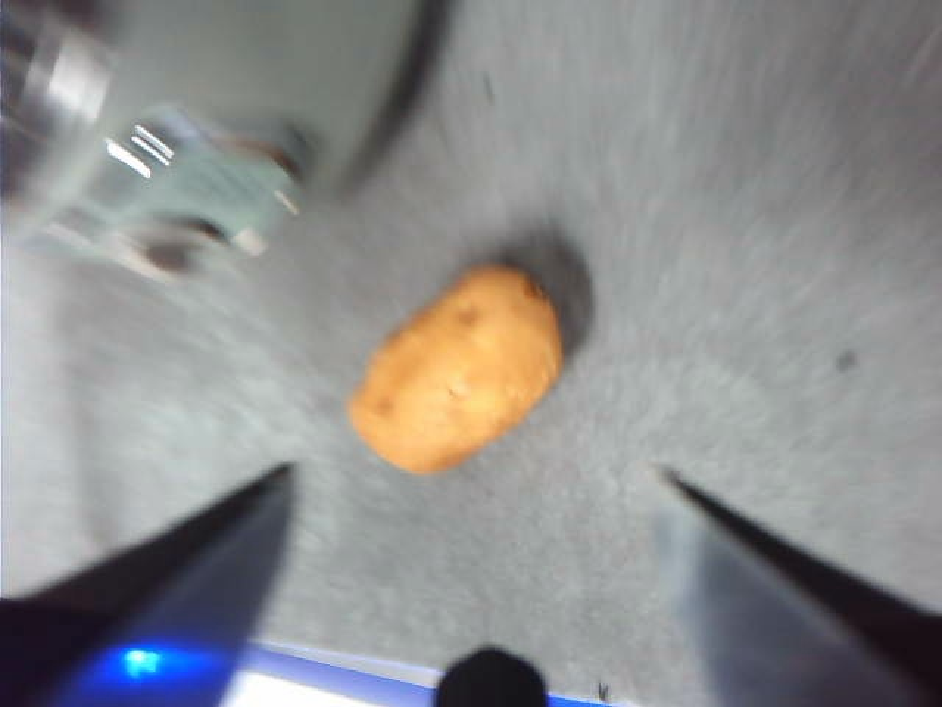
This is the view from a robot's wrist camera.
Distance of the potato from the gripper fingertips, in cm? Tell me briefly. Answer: 10 cm, roughly.
